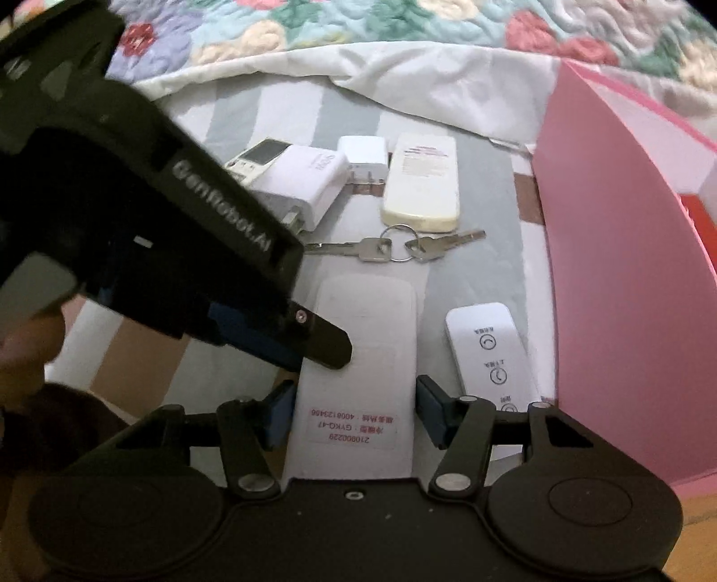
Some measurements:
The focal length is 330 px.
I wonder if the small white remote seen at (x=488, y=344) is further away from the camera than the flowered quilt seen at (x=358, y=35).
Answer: no
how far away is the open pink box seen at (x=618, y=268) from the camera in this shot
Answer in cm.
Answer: 10.9
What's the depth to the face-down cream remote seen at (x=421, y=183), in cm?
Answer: 23.0
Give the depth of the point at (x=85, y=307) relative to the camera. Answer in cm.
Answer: 22.2
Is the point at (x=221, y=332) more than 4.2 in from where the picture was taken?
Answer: yes
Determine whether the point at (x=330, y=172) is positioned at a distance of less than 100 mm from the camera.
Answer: no
